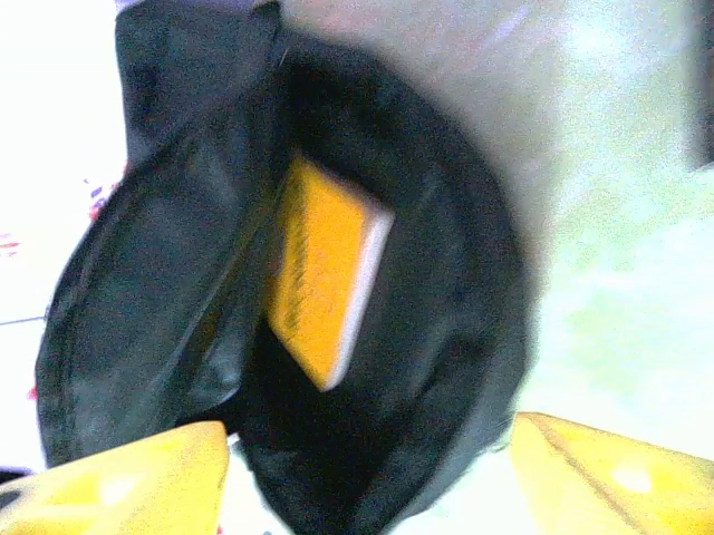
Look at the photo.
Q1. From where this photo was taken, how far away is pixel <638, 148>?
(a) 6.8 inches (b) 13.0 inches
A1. a

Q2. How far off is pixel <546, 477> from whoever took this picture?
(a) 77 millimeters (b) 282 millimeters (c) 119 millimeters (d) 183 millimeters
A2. a

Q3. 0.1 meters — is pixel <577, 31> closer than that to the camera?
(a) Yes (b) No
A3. b

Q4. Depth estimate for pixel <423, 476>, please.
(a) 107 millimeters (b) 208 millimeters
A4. b

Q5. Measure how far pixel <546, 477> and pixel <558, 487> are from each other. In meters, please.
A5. 0.005 meters

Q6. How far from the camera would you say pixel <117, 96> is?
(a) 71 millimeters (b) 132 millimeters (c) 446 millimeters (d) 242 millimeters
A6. c

